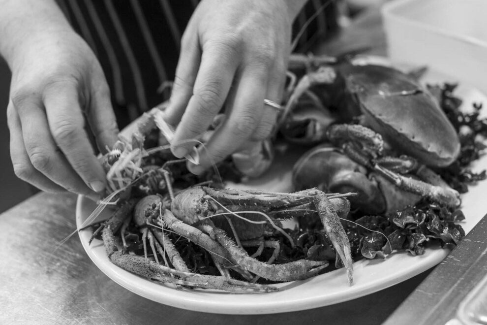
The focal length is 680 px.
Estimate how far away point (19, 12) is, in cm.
61.3
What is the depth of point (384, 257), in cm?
51.4
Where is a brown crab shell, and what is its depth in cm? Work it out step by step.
Location: (403, 113)
Edge pixels: (348, 65), (455, 158)
Span in the image = √((455 − 348)² + (158 − 65)²) = 142 px
True span ≈ 12.5 cm
Depth = focal length × true span ÷ span in the image = 680 × 12.5 ÷ 142 = 59.9 cm
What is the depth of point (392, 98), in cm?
61.1
